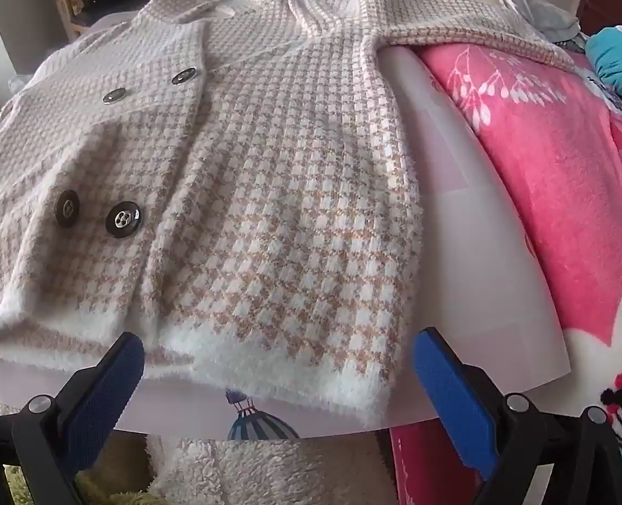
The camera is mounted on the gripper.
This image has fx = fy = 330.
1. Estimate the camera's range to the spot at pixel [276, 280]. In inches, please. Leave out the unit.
7.0
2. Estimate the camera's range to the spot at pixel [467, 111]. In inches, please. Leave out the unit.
11.9
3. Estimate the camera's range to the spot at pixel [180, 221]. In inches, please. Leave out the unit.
7.6
